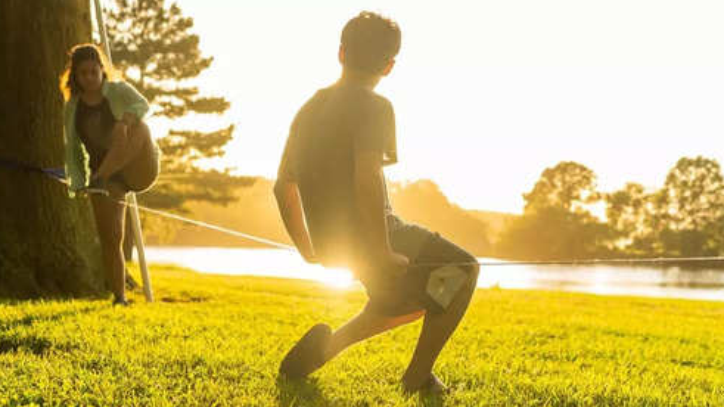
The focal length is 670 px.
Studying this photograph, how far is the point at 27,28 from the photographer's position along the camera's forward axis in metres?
6.25

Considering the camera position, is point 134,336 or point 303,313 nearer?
point 134,336

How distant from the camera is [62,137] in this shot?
633cm

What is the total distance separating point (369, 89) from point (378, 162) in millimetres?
385

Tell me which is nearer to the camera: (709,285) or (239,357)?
(239,357)

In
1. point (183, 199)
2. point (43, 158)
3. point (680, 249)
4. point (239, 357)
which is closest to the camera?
point (239, 357)

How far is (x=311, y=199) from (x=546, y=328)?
420 cm

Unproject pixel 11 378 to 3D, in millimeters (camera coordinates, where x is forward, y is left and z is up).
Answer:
(3004, 1555, -774)

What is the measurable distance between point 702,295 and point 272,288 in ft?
77.2

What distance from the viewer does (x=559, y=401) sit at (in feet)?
10.3

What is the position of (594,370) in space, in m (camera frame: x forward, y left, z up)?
(4.11, -1.42, -1.02)

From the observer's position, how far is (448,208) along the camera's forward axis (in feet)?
233

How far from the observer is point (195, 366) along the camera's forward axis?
350cm

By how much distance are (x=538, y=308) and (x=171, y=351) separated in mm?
7361

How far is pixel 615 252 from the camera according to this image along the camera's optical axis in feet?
236

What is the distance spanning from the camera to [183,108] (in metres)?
30.2

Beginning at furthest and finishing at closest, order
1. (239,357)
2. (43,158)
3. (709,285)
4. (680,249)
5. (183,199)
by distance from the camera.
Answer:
(680,249) → (709,285) → (183,199) → (43,158) → (239,357)

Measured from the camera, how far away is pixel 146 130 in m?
5.15

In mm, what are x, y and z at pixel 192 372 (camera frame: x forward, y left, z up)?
(3307, 828, -824)

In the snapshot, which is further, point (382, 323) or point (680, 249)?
point (680, 249)

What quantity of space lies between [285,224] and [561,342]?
9.98 feet

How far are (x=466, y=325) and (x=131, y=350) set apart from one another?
3.36 meters

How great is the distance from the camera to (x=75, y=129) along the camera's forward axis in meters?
5.15
